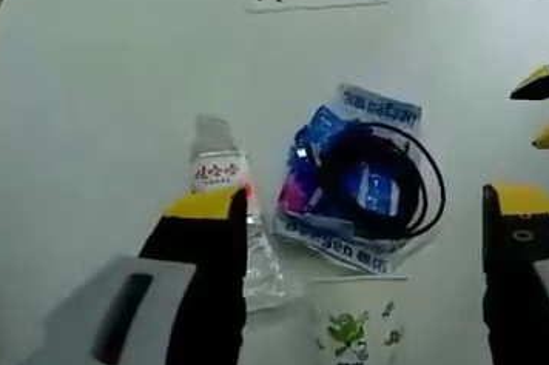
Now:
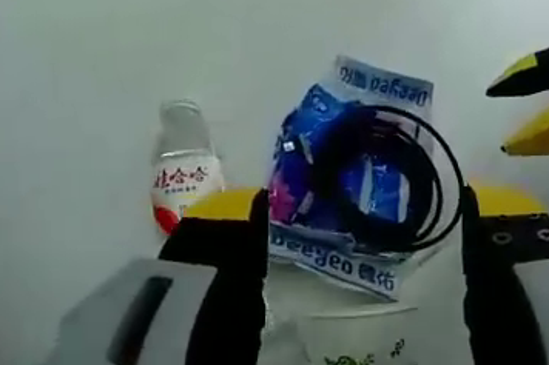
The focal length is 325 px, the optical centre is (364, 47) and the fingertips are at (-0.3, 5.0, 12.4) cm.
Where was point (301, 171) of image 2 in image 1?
[311, 172]
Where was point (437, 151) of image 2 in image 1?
[423, 162]
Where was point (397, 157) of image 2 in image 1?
[389, 166]
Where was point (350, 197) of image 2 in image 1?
[351, 194]
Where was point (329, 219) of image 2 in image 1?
[334, 210]
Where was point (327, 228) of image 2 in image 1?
[333, 216]
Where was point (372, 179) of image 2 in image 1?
[368, 182]
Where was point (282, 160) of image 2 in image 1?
[296, 164]
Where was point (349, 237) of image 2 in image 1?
[350, 225]
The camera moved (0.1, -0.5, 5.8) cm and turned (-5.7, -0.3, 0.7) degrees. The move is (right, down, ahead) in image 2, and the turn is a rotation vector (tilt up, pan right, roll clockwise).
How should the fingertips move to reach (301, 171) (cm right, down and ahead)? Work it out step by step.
Same point in image 1: (311, 172)
Lens distortion: small
Corrected for the turn = (311, 172) rotated by (5.7, 0.3, -0.7) degrees = (316, 137)
Parallax in y = 137 - 171 = -34 px
Pixels from centre = 137 - 47 = 90 px
Depth = (focal length × move down - pixels from centre × move ahead) / parallax = (325 × (-0.5) - 90 × 5.8) / (-34) = (-162.5 - 522) / (-34) = -684.5 / (-34) = 20.1 cm
Right of the camera ≈ -4.2 cm
Down from the camera ≈ 8.2 cm
From the fingertips = (right, down, depth) - fingertips = (-4.2, 8.2, 20.1) - (-0.3, 5.0, 12.4) = (-3.9, 3.2, 7.7) cm
If I closed now, would that point be between the fingertips? no
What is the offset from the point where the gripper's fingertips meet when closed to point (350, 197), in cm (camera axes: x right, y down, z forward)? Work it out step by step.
Same point in image 1: (351, 194)
Lens distortion: significant, but it mostly cancels in the depth
Corrected for the turn = (351, 194) rotated by (5.7, 0.3, -0.7) degrees = (355, 157)
Parallax in y = 157 - 197 = -40 px
Pixels from centre = 157 - 47 = 110 px
Depth = (focal length × move down - pixels from centre × move ahead) / parallax = (325 × (-0.5) - 110 × 5.8) / (-40) = (-162.5 - 638) / (-40) = -800.5 / (-40) = 20.0 cm
Right of the camera ≈ -1.0 cm
Down from the camera ≈ 10.0 cm
From the fingertips = (right, down, depth) - fingertips = (-1.0, 10.0, 20.0) - (-0.3, 5.0, 12.4) = (-0.7, 5.0, 7.6) cm
If I closed now, would that point be between the fingertips? no
